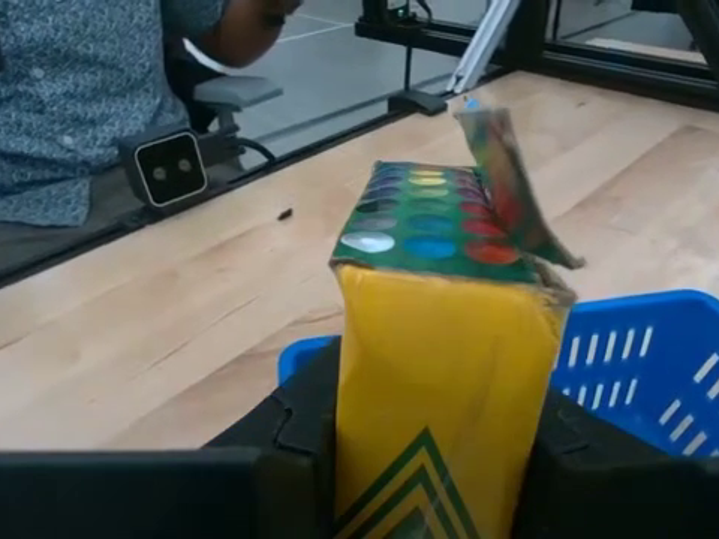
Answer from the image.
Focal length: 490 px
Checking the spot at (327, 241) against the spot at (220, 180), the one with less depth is the spot at (327, 241).
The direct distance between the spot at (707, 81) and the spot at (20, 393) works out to 22.9 inches.
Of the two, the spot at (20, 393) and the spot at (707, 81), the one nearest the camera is the spot at (20, 393).
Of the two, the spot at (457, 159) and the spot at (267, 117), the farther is the spot at (267, 117).
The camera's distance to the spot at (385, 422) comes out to 2.6 inches.
